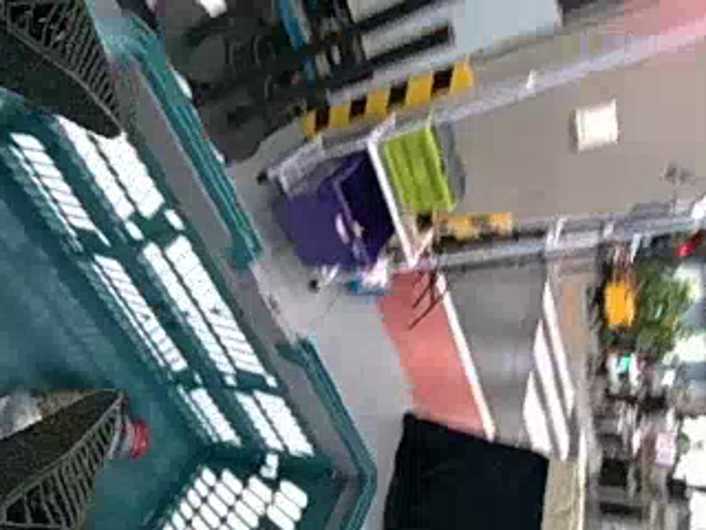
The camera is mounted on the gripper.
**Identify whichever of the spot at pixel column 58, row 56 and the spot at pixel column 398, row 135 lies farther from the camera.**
The spot at pixel column 398, row 135 is deeper.

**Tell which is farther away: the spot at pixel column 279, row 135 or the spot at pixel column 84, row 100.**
The spot at pixel column 279, row 135, it's more distant.

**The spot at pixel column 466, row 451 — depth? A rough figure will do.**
About 2.5 m.

